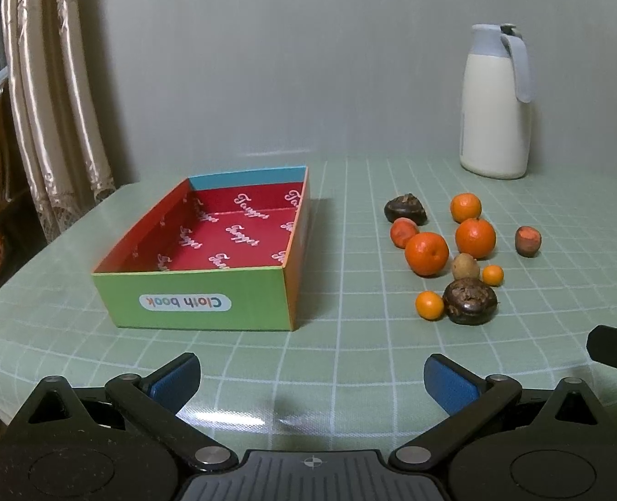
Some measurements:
1. If I'm looking through this camera, how far away is the surface at [432, 87], in cm?
Somewhere near 56.3 cm.
2. If I'm looking through this camera, how far away is the surface at [87, 123], in cm?
Somewhere near 60.8 cm.
3. If I'm looking through this camera, how far away is the surface at [489, 25], in cm?
Somewhere near 39.4 cm.
4. If I'm looking through this camera, how far away is the surface at [483, 144], in cm?
Somewhere near 48.8 cm.
